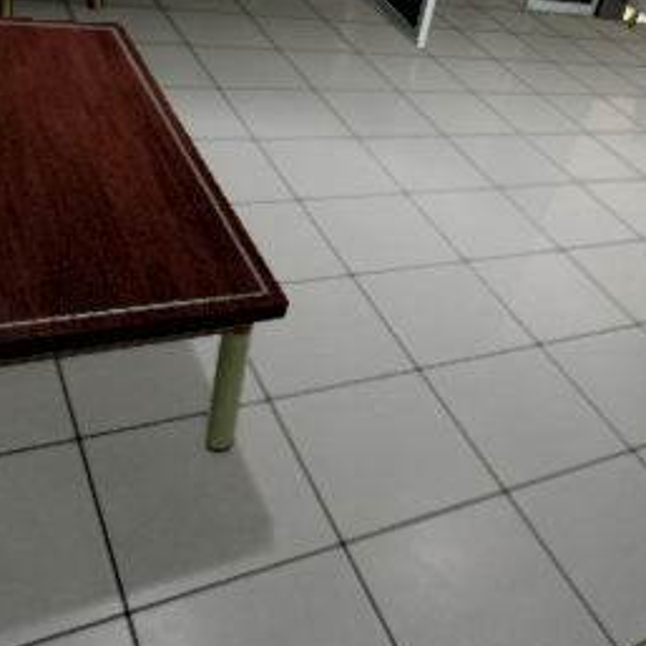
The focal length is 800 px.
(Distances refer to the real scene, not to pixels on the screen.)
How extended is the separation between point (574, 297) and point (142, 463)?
1.74 m

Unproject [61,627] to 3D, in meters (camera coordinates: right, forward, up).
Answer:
(-0.51, 1.77, -0.60)

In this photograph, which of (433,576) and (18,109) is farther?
(18,109)

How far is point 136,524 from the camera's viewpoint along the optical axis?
6.49 ft

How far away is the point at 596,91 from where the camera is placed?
4938mm

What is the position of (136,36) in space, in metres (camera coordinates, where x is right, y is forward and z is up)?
(-0.92, 4.16, 1.48)

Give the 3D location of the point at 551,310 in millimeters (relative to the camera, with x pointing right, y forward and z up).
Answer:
(872, 2931, 53)

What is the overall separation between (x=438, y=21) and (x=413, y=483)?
414 cm

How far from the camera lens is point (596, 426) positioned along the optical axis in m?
2.48

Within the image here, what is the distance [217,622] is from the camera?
1.82m

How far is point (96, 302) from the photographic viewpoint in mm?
1733

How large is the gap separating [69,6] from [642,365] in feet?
11.2

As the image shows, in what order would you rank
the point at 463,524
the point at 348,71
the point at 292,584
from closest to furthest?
the point at 292,584 → the point at 463,524 → the point at 348,71

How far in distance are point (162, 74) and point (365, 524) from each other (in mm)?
2619

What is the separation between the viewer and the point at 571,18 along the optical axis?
6.21 m

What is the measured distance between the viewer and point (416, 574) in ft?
6.49

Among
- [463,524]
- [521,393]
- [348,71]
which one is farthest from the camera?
[348,71]

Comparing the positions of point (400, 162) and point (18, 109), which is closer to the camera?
point (18, 109)

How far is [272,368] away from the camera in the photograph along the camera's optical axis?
2449mm

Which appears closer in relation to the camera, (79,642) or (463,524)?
(79,642)

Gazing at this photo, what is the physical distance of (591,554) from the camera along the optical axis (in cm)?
210

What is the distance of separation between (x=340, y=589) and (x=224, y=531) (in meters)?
0.31

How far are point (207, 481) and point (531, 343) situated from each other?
49.1 inches
